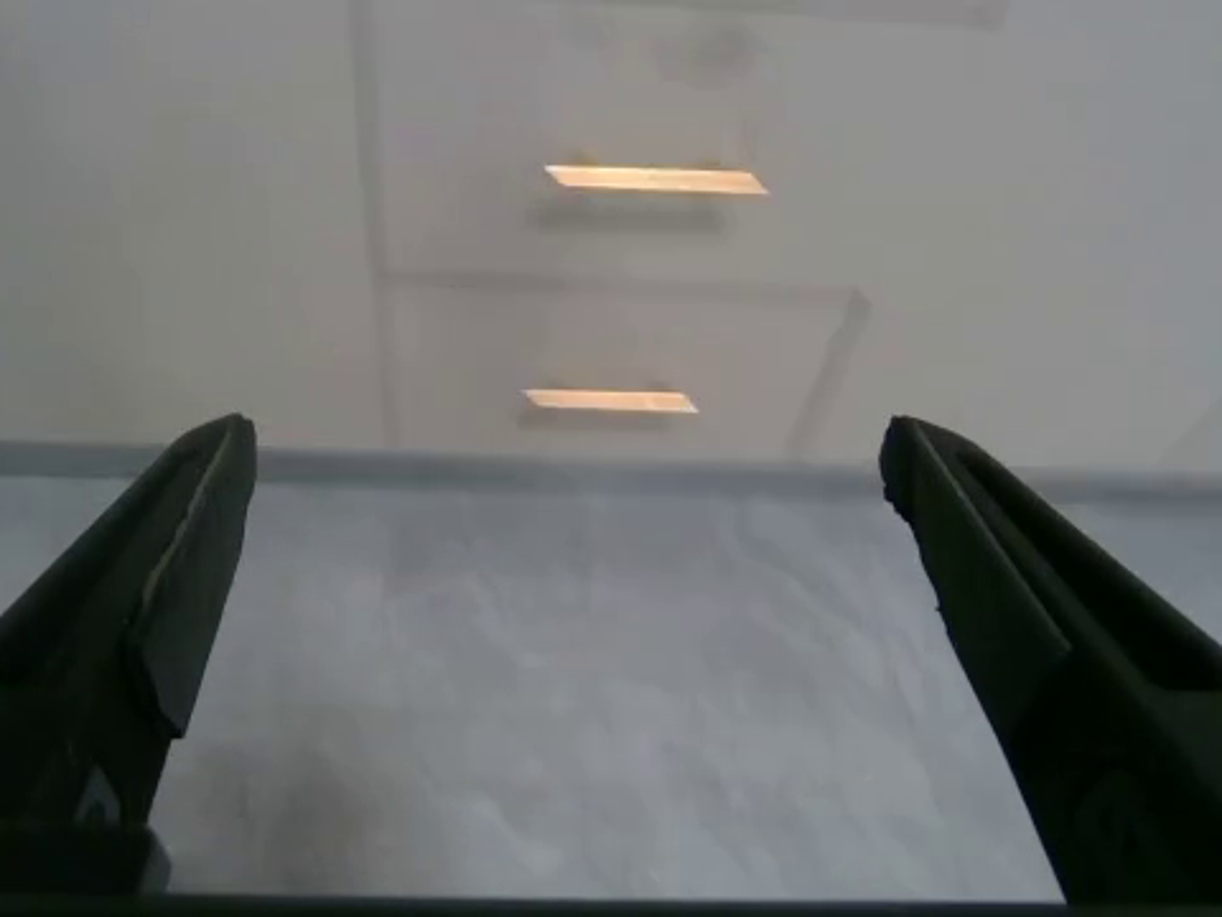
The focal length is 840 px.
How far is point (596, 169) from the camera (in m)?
0.573
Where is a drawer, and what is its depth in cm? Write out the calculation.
Pixel: (492, 345)
Edge pixels: (390, 368), (815, 376)
Apparent size = √((815 - 390)² + (376 - 368)²) = 425 px
Real size ≈ 37.1 cm
Depth = focal length × real size / apparent size = 840 × 37.1 / 425 = 73.3 cm
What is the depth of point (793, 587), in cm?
84.5
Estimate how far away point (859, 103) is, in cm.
54.9
